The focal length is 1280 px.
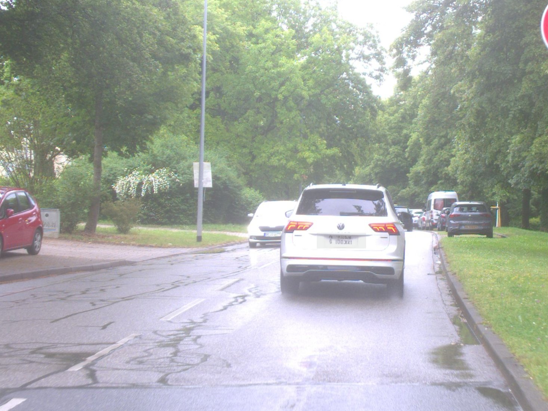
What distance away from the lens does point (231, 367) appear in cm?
1078

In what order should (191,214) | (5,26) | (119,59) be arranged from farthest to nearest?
1. (191,214)
2. (119,59)
3. (5,26)

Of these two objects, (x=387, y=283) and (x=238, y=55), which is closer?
(x=387, y=283)

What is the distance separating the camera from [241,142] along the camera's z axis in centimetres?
7069

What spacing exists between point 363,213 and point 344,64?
173 feet

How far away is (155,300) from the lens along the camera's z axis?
677 inches

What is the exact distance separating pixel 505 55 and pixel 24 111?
17.8m

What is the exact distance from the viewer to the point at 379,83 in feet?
229

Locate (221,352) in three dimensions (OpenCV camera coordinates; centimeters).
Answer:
(-48, 134, 1169)

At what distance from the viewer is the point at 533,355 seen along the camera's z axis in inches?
417

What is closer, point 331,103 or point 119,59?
point 119,59

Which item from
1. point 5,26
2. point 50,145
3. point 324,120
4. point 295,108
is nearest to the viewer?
point 5,26

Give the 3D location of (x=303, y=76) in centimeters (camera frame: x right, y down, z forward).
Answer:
(161, -693, 6906)

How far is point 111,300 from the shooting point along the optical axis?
1716 cm

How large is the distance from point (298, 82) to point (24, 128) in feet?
87.6

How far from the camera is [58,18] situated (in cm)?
2689

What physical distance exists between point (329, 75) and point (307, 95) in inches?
286

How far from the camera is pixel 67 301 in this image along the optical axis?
17.2 meters

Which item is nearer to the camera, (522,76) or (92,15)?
(92,15)

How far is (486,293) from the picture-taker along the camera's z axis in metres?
17.4

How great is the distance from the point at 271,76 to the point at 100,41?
40.4m

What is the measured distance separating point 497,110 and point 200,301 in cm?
1619

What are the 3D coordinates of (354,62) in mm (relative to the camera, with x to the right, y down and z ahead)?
(4452, -7788, 70462)
